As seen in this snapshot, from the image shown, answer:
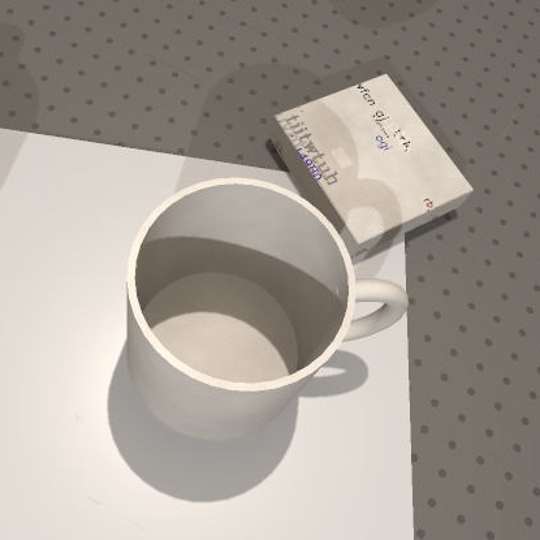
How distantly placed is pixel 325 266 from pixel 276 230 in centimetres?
3.1

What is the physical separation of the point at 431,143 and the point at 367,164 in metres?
0.045

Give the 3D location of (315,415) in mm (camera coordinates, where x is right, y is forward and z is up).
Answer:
(23, 353, -73)

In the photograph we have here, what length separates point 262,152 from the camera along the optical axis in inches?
16.37

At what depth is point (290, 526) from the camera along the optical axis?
329 mm

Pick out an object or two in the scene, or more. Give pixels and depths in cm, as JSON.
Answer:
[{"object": "box", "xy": [368, 163], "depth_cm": 39.6}, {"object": "mug", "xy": [240, 305], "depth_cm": 36.5}]

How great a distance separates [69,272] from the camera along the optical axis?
0.359 metres

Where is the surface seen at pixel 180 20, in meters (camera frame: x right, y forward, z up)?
(-0.059, 0.447, 0.165)

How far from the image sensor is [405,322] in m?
0.384

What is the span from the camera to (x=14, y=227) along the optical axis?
0.363 metres

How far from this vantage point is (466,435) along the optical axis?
0.367 meters

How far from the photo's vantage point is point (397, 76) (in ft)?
1.513

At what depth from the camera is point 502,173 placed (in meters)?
0.443
